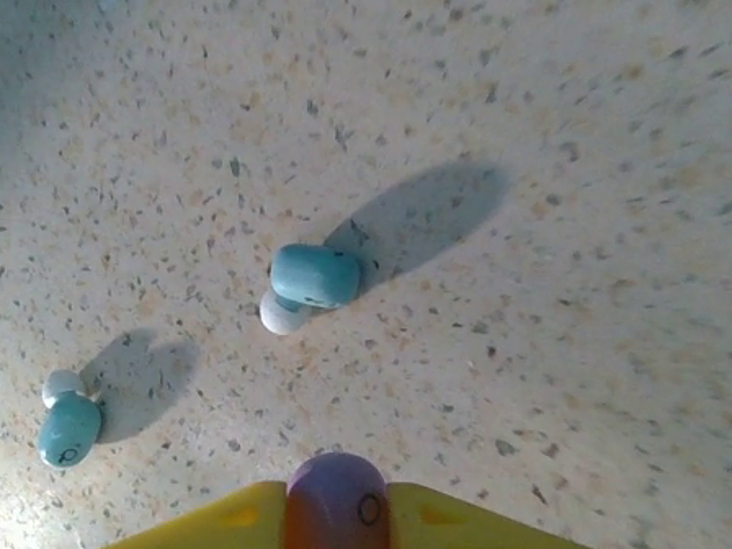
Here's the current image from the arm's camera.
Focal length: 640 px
**I'd like to know which is nearer the camera: the purple earbud @ (x=335, y=517) or the spot at pixel (x=628, y=102).**
The purple earbud @ (x=335, y=517).

**Depth reading at the spot at pixel (x=381, y=77)? Give it in m.**
Maybe 0.155 m.

**From where the camera sits, does the spot at pixel (x=236, y=159) lie nearer than the spot at pixel (x=466, y=407)?**
No.

